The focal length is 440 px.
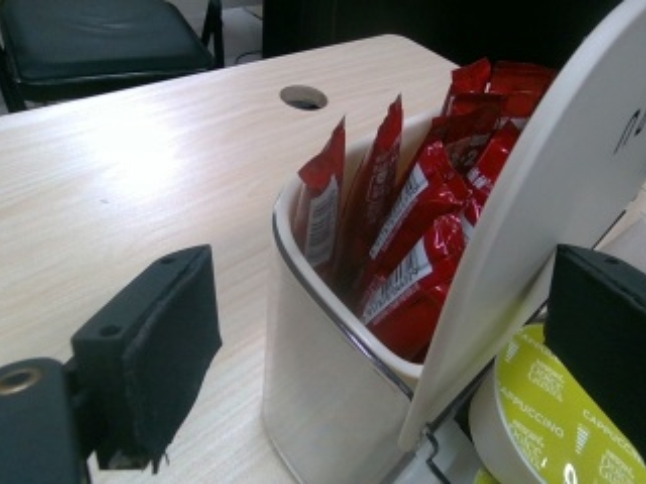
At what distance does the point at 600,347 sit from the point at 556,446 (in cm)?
5.4

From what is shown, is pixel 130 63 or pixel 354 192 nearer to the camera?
pixel 354 192

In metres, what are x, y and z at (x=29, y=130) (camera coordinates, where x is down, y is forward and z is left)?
(-0.086, 0.339, 0.226)

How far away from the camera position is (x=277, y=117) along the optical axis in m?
0.410

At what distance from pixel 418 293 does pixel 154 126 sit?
0.325 meters

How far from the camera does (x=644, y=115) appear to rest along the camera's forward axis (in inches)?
3.46

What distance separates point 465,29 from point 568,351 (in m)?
1.004

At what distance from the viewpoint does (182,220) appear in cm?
30.2

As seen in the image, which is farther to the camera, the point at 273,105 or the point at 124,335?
the point at 273,105

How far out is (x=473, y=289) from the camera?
0.236ft

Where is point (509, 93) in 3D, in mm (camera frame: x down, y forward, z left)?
(-60, 175, -76)

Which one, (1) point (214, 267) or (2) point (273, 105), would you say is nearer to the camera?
(1) point (214, 267)

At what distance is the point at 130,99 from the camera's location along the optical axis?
39.0 centimetres

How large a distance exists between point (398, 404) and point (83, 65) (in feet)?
3.088

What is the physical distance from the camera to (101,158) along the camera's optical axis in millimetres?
332

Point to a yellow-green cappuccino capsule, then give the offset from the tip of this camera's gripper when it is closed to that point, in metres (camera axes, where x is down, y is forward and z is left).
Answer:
(556,424), offset (0.043, 0.005, -0.050)

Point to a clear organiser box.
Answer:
(313, 384)

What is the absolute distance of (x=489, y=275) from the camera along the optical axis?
0.229 ft

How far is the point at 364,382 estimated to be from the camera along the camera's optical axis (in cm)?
11.1
